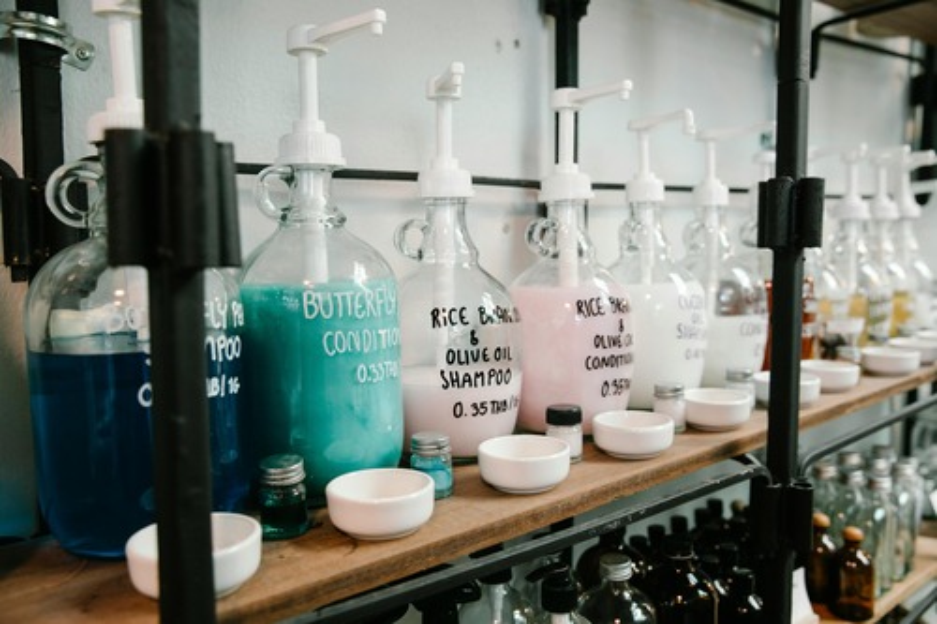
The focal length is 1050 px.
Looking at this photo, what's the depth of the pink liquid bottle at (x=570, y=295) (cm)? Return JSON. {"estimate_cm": 101.8}
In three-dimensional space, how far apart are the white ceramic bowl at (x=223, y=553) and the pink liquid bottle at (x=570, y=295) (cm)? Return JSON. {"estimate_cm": 45.2}
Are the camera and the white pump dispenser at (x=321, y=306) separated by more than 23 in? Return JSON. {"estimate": true}
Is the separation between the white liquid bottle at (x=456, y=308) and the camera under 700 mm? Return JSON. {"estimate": false}
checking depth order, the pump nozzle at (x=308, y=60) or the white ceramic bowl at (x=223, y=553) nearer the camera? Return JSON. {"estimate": "white ceramic bowl"}
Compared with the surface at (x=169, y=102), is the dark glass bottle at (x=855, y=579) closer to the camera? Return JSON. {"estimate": false}
